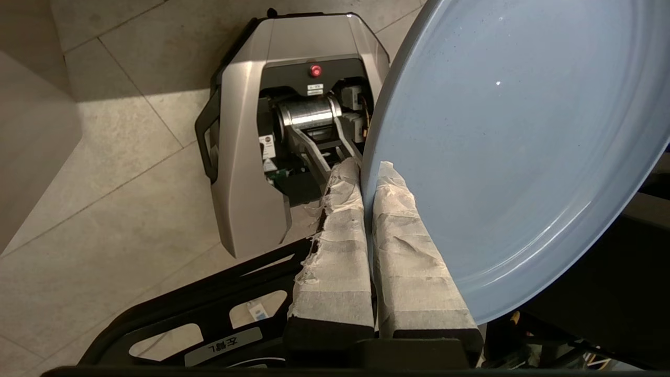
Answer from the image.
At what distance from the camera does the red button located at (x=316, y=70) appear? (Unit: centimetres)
80.2cm
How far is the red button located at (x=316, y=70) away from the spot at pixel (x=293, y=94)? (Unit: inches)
4.3in
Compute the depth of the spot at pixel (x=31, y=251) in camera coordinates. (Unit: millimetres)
906mm
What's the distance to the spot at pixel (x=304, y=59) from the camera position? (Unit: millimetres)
778mm
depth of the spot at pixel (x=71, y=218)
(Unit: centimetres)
91.8cm
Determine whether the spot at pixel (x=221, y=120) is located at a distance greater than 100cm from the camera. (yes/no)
No
